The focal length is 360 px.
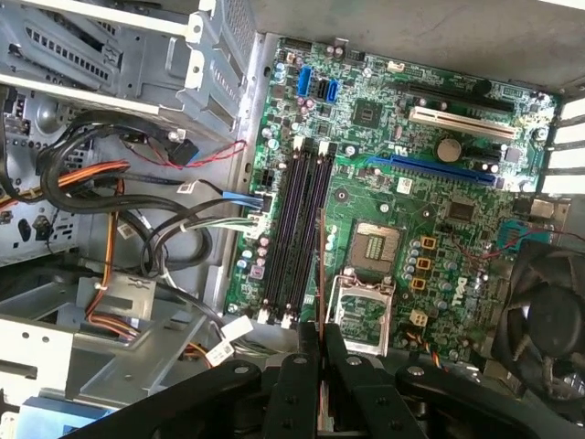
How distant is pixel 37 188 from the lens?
0.253 meters

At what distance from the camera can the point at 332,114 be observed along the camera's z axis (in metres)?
0.305

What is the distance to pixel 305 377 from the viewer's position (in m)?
0.101

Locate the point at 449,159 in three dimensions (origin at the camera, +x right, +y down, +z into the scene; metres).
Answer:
(0.131, -0.054, 0.302)

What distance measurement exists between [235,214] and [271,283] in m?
0.069

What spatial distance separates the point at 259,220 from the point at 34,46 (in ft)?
0.613

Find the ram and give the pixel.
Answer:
(320, 266)

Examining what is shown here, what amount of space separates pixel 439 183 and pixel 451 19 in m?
0.128

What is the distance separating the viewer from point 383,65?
0.983 ft

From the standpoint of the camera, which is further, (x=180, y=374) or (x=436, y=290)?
(x=436, y=290)

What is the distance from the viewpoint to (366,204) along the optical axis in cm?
31.3

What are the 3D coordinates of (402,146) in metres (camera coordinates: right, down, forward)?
(0.093, -0.065, 0.307)

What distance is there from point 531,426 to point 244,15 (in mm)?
274

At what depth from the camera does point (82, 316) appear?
331mm

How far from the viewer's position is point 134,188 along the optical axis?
1.069ft

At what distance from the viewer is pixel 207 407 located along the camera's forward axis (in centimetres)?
9.1

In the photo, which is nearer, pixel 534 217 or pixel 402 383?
pixel 402 383

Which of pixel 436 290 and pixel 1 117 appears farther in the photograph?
pixel 436 290
